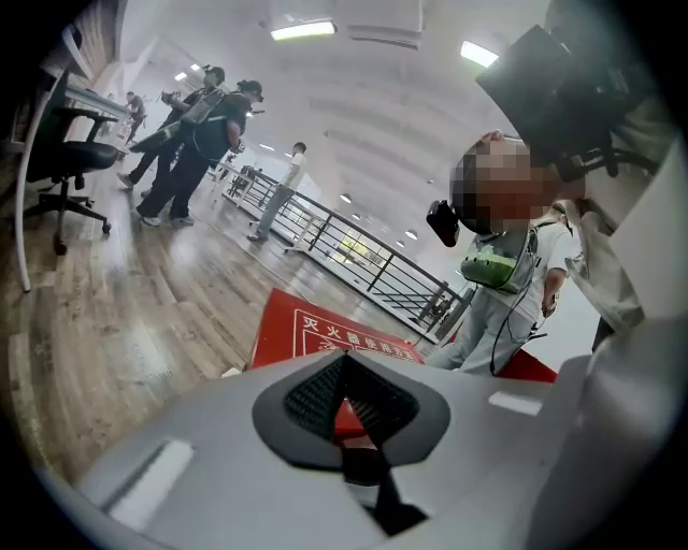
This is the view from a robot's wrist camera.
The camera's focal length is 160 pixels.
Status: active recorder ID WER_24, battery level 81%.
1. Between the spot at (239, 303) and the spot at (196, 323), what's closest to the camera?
The spot at (196, 323).
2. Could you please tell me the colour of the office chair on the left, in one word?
Black
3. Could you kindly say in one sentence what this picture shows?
It shows a fisheye view past a gripper into an indoor space where several people are standing or walking near a railing.
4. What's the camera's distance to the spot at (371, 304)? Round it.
290 cm.
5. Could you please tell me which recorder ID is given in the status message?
The recorder ID is WER_24.
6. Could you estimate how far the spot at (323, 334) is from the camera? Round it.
21 cm.
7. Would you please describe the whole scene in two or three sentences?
This is a tilted fisheye view of a bright indoor space with a wood-look floor, ceiling lights and a dark railing. Several people are standing or walking about, some wearing backpacks, and there is an office chair on the left. A gripper is in the foreground, with a red object bearing white Chinese characters just beyond it.
